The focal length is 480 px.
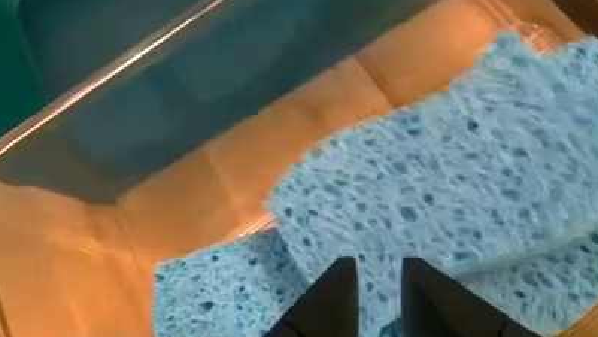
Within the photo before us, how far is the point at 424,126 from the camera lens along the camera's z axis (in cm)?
16.2

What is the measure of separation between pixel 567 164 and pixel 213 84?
140 mm

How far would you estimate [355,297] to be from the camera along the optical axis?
0.278 feet

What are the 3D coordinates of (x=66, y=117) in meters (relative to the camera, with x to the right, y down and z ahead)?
(-0.067, -0.015, 0.146)

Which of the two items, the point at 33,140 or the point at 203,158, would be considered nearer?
the point at 33,140

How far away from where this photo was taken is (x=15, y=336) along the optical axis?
23.0 centimetres

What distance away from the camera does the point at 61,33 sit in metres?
0.303

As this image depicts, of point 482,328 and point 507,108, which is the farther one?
point 507,108

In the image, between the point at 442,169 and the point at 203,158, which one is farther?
the point at 203,158

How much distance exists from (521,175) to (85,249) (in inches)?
7.86

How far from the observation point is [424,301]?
0.263 ft

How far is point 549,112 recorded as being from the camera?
15.3 cm

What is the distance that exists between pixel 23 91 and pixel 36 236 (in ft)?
0.253

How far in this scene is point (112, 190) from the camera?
0.785 feet

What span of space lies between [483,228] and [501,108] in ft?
0.142

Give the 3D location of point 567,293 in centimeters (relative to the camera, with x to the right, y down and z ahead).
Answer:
(8.4, 3.9, 14.2)

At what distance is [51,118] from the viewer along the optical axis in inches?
5.58

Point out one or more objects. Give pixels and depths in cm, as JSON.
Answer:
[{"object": "blue sponges", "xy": [494, 208], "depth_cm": 14.3}]
